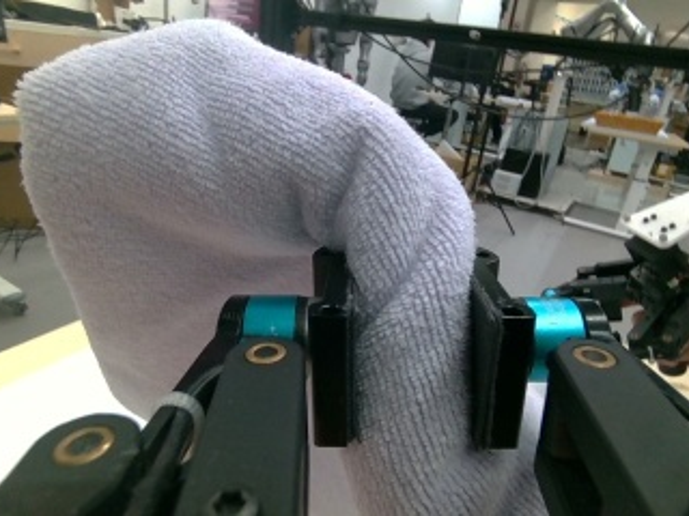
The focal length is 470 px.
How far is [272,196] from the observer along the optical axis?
0.088m

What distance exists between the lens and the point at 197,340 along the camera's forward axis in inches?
4.00

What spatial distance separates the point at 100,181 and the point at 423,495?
81 mm

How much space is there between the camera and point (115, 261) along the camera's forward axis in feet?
0.320

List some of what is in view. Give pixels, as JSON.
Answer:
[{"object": "white towel", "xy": [252, 216]}]

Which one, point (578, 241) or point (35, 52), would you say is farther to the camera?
point (578, 241)

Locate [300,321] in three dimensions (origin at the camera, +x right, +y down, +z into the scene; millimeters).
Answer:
(-8, 11, 81)

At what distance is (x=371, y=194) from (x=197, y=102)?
37 mm

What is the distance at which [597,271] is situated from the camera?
0.443m

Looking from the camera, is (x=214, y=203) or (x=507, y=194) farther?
(x=507, y=194)

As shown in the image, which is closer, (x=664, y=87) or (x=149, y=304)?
(x=149, y=304)

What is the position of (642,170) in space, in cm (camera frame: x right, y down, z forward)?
(207.6, -60.7, 318.2)

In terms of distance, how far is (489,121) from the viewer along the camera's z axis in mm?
3633

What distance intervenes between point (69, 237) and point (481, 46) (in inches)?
44.31

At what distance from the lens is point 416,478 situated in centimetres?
7.8

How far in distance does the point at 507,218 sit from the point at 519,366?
10.348 feet

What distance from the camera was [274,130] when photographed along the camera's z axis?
8.8 centimetres

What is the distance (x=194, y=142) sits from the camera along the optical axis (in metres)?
0.086
